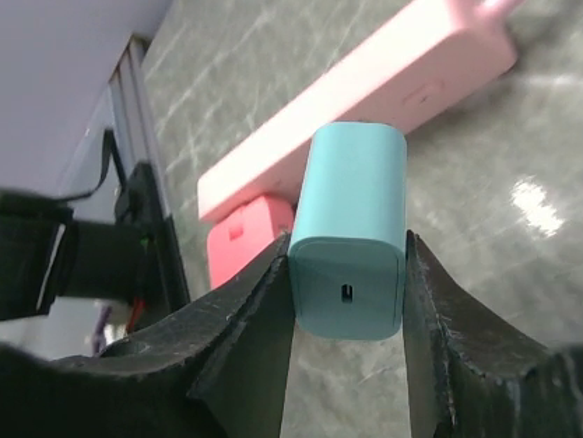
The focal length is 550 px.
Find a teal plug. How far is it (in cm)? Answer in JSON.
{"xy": [350, 230], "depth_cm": 12.2}
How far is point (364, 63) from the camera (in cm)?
23.6
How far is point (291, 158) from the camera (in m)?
0.271
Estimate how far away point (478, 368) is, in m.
0.062
